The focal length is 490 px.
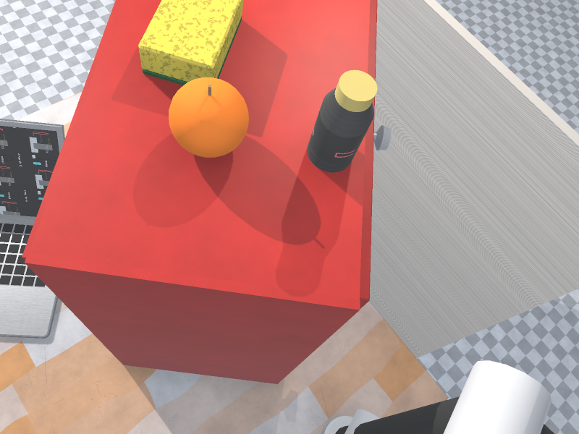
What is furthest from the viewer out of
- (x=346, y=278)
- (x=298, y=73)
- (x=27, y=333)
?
(x=27, y=333)

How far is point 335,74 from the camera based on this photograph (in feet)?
1.624

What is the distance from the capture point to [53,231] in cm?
38.1

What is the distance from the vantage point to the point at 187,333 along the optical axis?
539mm

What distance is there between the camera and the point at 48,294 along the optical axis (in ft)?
2.719

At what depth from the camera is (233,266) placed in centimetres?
39.2

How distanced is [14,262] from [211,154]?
61.4cm

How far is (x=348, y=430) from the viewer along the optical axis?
0.692 metres

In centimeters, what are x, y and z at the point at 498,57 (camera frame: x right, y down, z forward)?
(110.7, -84.6, 259.3)

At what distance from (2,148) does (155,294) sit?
56.0 cm

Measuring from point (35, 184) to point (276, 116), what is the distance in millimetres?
569

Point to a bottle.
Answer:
(342, 121)

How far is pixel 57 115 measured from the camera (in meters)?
0.992

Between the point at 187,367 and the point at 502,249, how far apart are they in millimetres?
704

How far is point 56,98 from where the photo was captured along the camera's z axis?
2.067 m

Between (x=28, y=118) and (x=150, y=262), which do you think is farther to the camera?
(x=28, y=118)

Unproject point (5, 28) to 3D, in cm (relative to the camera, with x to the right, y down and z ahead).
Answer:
(-126.5, -84.0, 217.9)

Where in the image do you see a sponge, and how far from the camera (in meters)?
(189, 39), 0.438 meters

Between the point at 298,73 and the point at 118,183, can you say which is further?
the point at 298,73
